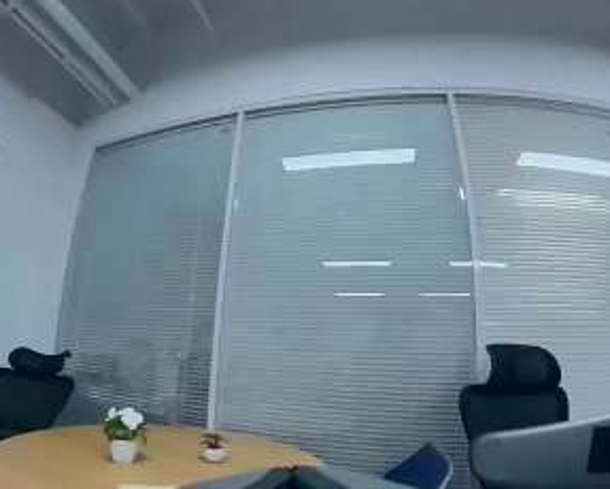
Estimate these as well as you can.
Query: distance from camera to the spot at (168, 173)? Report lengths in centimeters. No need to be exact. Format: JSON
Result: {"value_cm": 178}
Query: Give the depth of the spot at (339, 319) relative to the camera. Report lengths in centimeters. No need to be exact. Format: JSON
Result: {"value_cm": 130}
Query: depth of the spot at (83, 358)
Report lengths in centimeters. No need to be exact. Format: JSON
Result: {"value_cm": 148}
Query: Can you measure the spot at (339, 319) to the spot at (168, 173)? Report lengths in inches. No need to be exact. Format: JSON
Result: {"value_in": 50}
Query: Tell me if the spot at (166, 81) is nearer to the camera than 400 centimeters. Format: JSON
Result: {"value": true}
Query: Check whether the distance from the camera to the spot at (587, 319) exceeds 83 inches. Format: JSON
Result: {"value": false}
